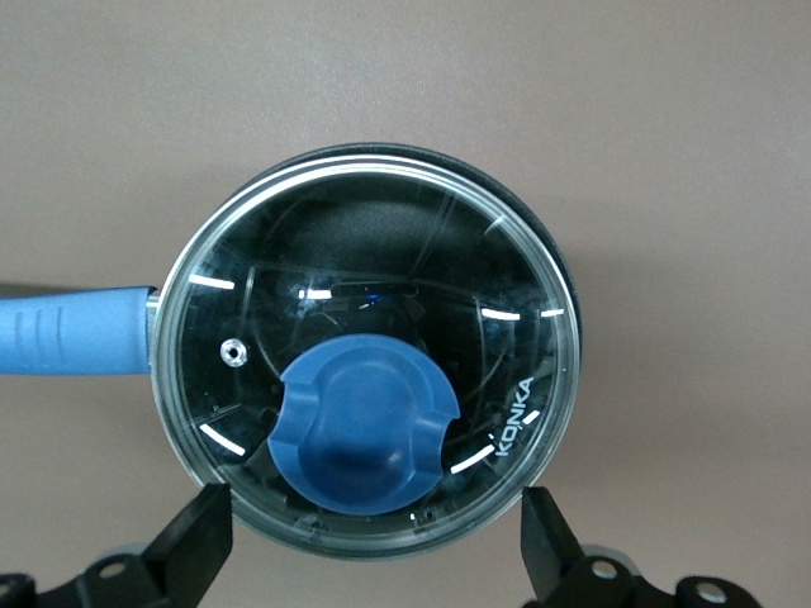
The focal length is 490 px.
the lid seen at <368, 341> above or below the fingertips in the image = above
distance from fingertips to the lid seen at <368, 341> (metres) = 0.05
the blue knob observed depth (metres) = 0.15
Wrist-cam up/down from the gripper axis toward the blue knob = up
